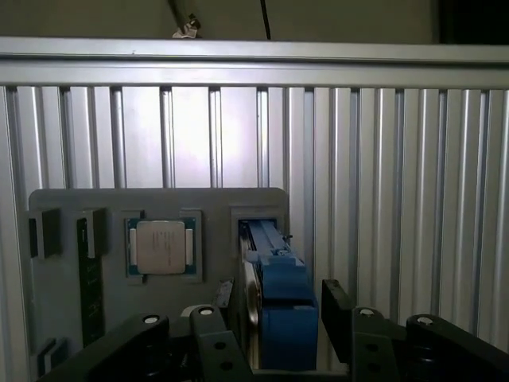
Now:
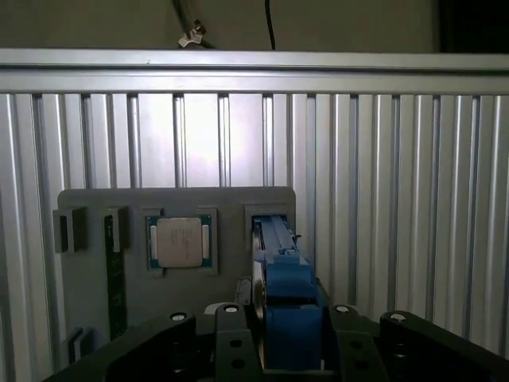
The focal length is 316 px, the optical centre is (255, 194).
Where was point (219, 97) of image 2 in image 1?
[211, 91]
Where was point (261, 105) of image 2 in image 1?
[255, 99]
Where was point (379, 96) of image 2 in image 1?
[382, 90]
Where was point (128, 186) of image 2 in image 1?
[112, 187]
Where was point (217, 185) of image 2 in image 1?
[208, 185]
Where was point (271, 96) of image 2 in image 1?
[266, 90]
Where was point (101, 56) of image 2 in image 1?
[81, 46]
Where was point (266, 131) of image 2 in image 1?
[260, 127]
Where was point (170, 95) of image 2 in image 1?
[157, 88]
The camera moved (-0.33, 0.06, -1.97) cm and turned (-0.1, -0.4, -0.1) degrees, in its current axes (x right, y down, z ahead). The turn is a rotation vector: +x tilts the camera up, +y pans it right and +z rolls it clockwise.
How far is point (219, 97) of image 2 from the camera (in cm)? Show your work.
Match in image 1: (211, 91)
Lens distortion: small
With the camera's turn undone = (211, 91) rotated by (0.1, 0.4, 0.1) degrees = (213, 90)
Shift in y = 90 - 97 = -7 px, too small to triangulate
Depth by eye ≈ 27.7 cm
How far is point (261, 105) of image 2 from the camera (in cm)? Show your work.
Match in image 1: (255, 99)
Lens distortion: small
With the camera's turn undone = (255, 99) rotated by (0.1, 0.4, 0.1) degrees = (257, 98)
Shift in y = 98 - 105 = -7 px, too small to triangulate
Depth by eye ≈ 27.9 cm
